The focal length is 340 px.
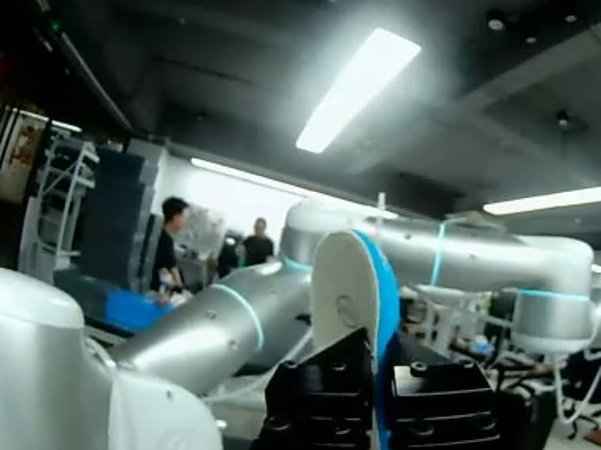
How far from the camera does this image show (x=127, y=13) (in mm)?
2701

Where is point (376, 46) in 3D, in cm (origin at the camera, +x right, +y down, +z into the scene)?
(37.2, -96.8, 160.2)

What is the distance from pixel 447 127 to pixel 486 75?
1.160m

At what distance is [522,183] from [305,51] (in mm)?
3285

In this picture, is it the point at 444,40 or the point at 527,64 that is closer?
the point at 527,64

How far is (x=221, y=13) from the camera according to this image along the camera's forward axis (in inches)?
97.16

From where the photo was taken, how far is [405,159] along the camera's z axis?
4.292 metres

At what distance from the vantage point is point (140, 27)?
2925mm

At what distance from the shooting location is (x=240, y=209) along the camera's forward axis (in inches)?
202.83

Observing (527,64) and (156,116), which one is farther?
(156,116)

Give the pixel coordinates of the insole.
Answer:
(378, 298)

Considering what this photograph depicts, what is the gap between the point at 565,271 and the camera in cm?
37.7

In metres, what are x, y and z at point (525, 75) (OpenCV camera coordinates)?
(1.516, -1.067, 1.779)

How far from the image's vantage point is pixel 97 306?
132.6cm

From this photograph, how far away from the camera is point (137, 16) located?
9.012 ft

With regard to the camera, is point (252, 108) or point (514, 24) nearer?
point (514, 24)

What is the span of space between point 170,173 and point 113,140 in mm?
1186

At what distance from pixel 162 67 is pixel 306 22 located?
7.223 ft
